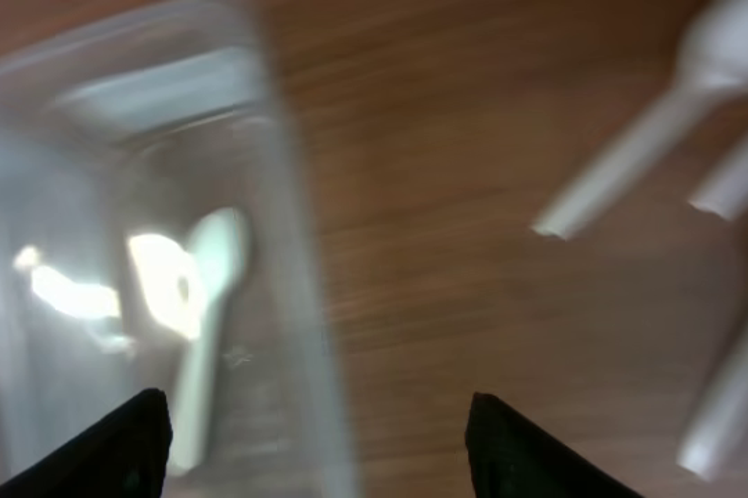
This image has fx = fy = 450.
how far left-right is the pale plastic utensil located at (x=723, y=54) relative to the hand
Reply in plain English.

It's 21.0 cm right.

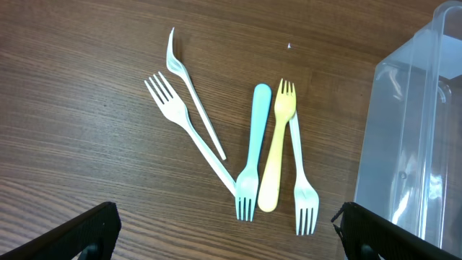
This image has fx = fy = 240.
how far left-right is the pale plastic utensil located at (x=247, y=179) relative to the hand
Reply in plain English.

It's 1.9 cm right.

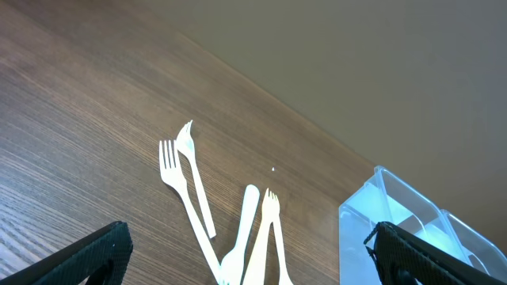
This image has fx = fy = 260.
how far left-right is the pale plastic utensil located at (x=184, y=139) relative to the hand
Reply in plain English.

It's 9.4 cm left.

